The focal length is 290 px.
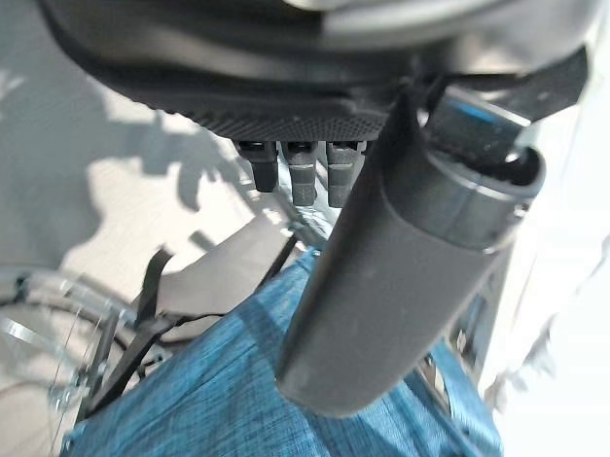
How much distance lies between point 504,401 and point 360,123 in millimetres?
580

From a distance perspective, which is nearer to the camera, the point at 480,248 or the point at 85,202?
the point at 480,248

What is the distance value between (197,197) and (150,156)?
0.409 feet

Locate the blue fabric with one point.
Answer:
(235, 391)

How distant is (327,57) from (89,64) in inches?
1.62

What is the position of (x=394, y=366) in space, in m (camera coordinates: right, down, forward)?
(0.024, 0.037, 0.078)

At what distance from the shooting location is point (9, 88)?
494 mm

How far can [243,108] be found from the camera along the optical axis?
65mm

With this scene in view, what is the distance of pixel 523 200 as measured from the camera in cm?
5.1

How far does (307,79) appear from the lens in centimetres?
5.6

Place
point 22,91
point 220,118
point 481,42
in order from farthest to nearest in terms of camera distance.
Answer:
point 22,91
point 220,118
point 481,42

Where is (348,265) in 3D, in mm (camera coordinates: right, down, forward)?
(10, 9, 69)

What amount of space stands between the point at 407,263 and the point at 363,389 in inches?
1.83

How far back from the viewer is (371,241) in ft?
0.21

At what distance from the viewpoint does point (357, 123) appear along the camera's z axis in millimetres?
72

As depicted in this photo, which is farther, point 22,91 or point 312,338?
point 22,91

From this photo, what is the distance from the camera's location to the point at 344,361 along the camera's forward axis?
81 mm

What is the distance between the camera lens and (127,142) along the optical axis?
0.59m
